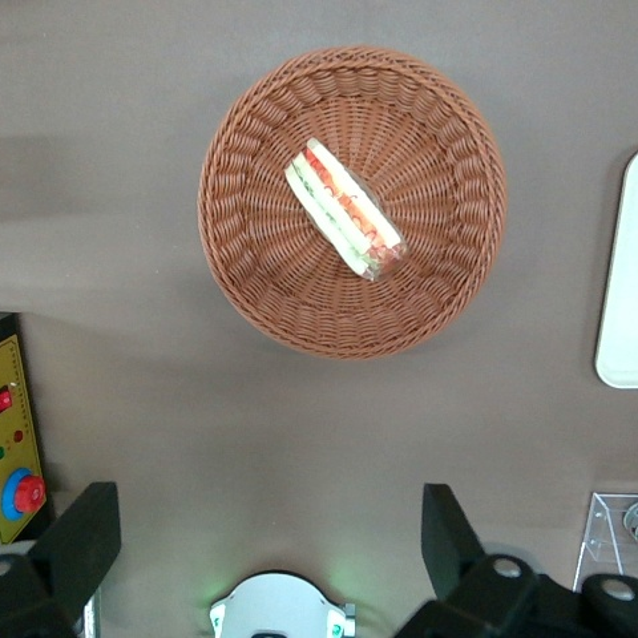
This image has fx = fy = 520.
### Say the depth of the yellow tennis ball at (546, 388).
I don't see the yellow tennis ball anywhere in the frame.

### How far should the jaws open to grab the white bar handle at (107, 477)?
This photo doesn't show any white bar handle.

